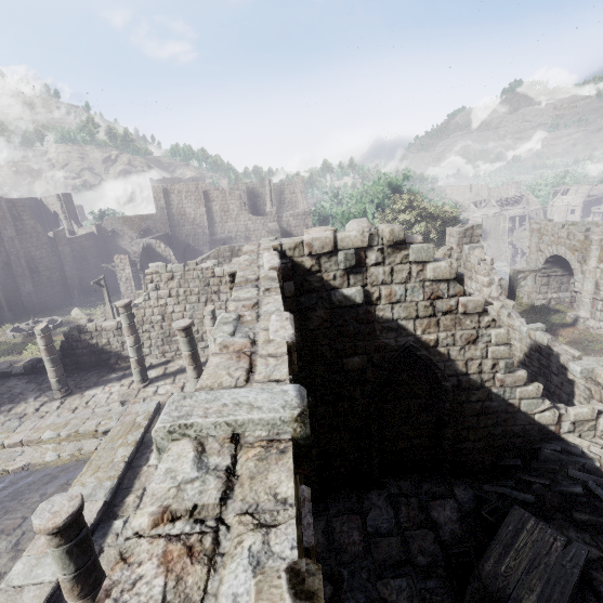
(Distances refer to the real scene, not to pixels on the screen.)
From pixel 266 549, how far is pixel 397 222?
34.0 meters

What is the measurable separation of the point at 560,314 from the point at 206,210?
40.6 metres

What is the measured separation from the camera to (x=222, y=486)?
57.3 inches

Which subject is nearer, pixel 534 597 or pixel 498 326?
pixel 534 597

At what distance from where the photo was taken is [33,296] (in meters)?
39.0

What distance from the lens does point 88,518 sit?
9.12m

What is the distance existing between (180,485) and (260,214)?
57325 mm

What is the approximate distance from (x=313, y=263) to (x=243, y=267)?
2133mm

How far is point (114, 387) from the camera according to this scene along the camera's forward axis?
635 inches

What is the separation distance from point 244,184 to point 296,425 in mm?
56914

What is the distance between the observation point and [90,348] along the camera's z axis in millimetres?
17860

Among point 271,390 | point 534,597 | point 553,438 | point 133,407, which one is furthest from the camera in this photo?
point 133,407

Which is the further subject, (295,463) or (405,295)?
(405,295)

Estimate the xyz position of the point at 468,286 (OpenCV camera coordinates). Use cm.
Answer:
(826, -78, 1688)

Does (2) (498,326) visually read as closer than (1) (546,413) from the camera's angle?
Yes

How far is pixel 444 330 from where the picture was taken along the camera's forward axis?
8.07m

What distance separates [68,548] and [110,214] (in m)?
60.3

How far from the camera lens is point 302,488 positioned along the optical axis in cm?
340

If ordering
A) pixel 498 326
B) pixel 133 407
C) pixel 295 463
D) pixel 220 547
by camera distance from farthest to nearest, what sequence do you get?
pixel 133 407 → pixel 498 326 → pixel 295 463 → pixel 220 547

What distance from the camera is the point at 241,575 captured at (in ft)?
3.61

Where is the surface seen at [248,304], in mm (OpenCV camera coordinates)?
(-595, 28, 3942)

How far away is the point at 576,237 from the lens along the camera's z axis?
21.0 metres

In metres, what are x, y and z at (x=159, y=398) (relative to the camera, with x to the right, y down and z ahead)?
(-5.88, 4.02, 14.69)
